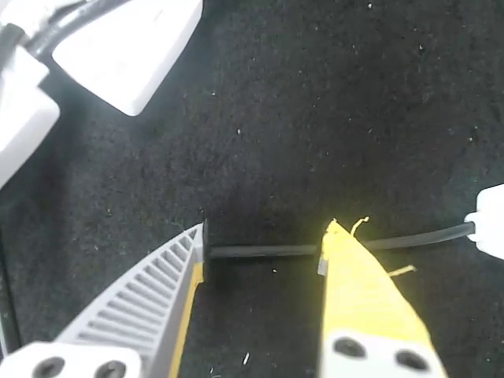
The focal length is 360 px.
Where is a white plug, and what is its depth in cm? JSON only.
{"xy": [487, 218], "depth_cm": 15.2}
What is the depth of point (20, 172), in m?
0.130
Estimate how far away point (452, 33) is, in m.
0.164
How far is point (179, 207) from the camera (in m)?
0.139
